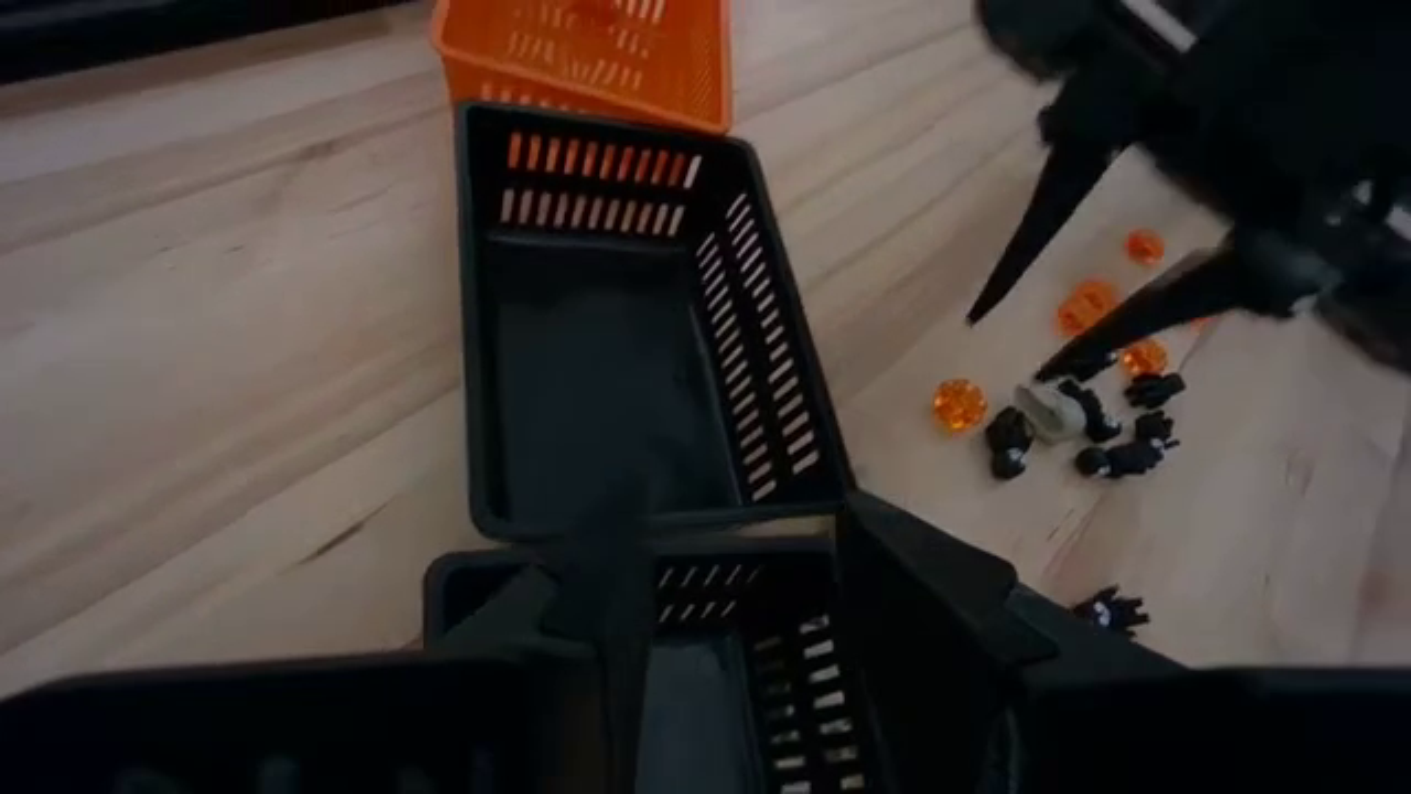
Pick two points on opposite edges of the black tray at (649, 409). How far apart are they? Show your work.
Actual size ≈ 11.2 cm
Opposite edges: (463, 323), (800, 310)
Size in pixels = √((800 - 463)² + (323 - 310)²) = 337 px
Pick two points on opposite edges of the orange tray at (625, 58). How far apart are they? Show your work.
Actual size ≈ 11.5 cm
Opposite edges: (444, 67), (728, 67)
Size in pixels = 728 - 444 = 284 px
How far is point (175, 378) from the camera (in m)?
0.219
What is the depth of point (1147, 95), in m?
0.222
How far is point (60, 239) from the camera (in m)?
0.227
